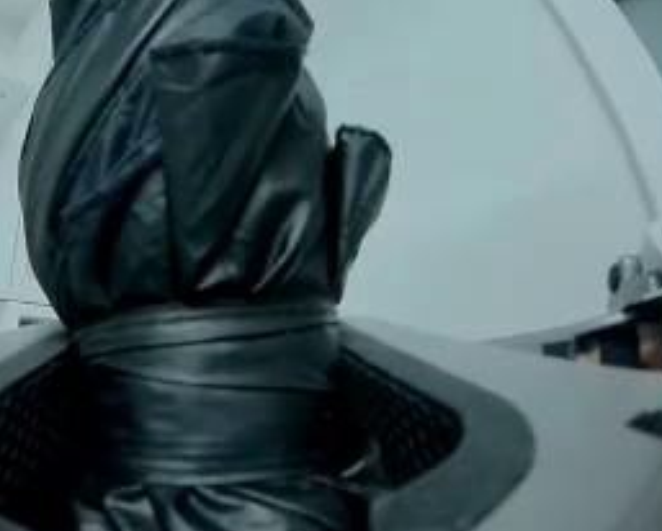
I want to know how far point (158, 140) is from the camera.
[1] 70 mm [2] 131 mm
1

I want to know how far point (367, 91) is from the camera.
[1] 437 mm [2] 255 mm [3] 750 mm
3

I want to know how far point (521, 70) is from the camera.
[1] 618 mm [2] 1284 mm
1

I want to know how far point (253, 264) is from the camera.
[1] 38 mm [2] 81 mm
2

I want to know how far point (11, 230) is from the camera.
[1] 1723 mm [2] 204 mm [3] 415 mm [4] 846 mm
3

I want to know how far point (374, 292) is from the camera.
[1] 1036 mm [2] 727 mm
2

